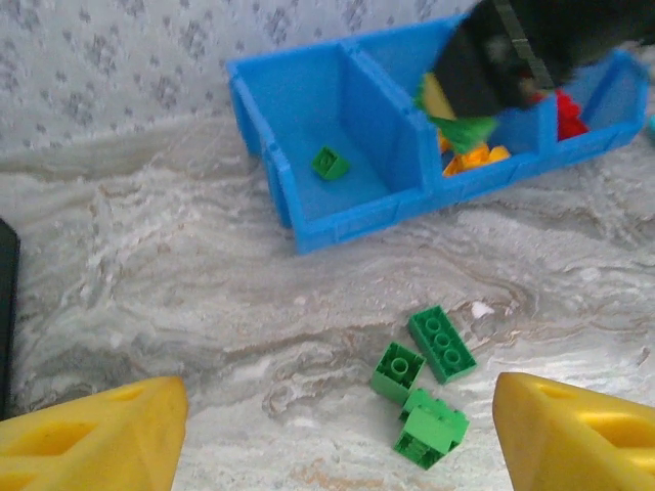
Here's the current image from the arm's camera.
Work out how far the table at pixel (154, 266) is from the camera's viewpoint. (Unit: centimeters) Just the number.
42.9
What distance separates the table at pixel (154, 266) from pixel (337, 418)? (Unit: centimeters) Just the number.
24.9
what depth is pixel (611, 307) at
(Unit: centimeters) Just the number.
39.9
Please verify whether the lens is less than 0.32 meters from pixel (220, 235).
No.
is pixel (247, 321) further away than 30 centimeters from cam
Yes.
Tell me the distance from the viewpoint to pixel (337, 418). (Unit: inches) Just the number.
13.2
